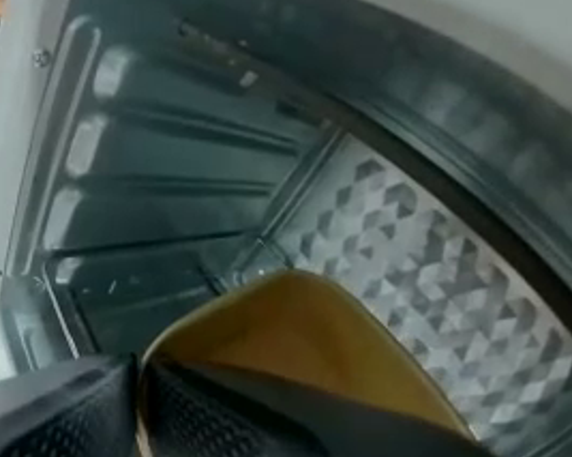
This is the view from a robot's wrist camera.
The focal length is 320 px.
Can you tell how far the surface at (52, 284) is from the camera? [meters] It's roughly 0.155 meters from the lens.
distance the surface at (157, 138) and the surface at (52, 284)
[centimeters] Best guess: 11.0 centimeters.
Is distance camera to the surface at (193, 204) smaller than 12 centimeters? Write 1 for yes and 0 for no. 0
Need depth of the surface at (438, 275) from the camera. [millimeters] Depth: 249 millimeters.
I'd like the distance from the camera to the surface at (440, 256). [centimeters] The surface at (440, 256) sits about 24.8 centimeters away.
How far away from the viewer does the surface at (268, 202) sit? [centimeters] It's about 28.4 centimeters away.
